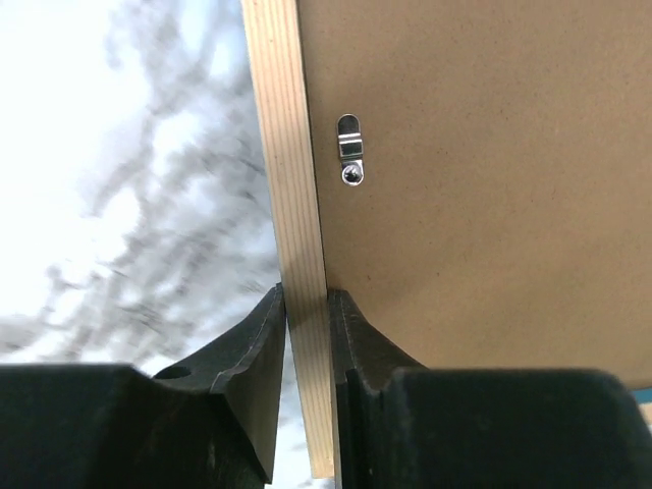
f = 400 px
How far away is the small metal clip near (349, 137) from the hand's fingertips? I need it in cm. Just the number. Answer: 6
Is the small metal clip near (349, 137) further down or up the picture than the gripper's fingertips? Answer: up
